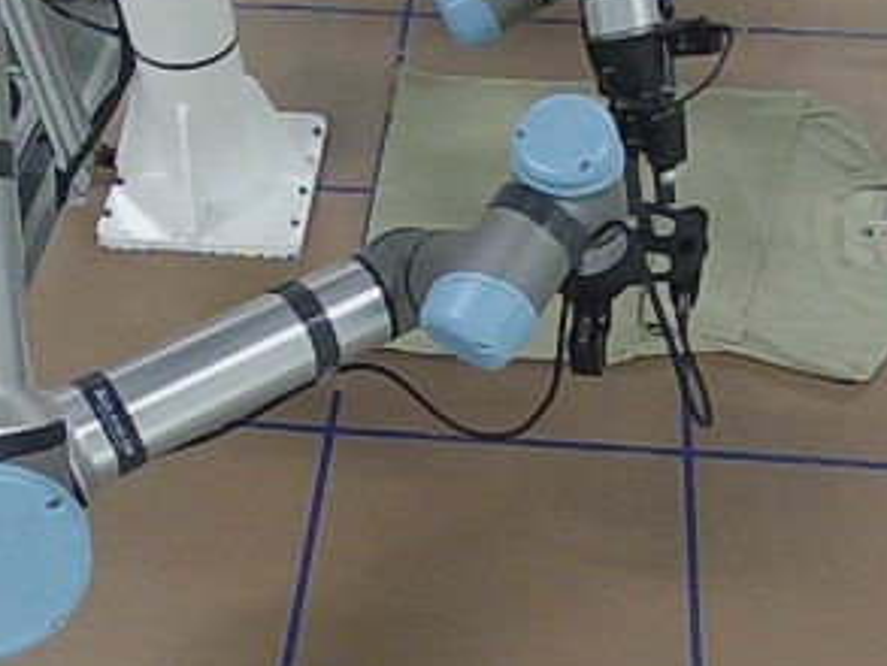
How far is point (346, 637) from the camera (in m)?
1.107
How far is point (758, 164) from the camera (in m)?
1.507
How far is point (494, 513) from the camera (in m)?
1.191
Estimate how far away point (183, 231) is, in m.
1.406
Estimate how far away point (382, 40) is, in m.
1.673
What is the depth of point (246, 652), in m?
1.096
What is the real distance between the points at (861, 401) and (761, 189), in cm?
36.1
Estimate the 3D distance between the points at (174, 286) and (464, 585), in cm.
55.3
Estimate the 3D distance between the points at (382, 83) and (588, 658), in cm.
93.7
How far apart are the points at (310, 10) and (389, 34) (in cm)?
13.5
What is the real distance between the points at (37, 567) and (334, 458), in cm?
62.8
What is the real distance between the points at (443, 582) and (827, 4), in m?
1.180
